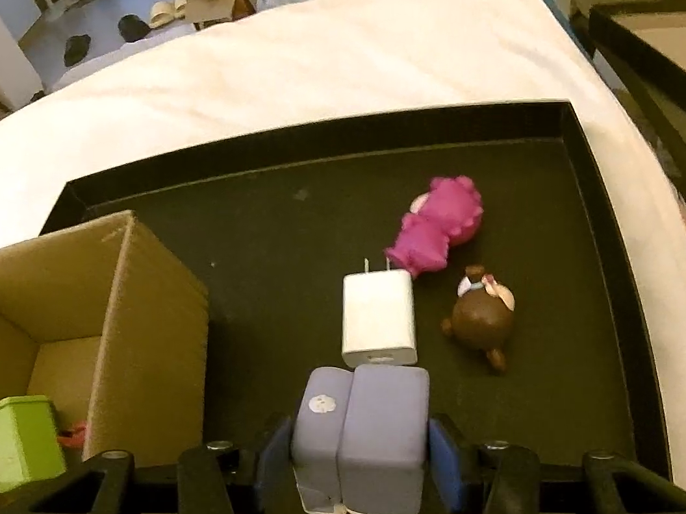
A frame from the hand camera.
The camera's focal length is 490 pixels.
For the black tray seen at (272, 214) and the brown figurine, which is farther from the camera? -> The black tray
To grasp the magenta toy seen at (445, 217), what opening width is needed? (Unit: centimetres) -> 3.4 cm
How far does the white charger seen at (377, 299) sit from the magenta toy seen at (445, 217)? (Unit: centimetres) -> 5.8 cm
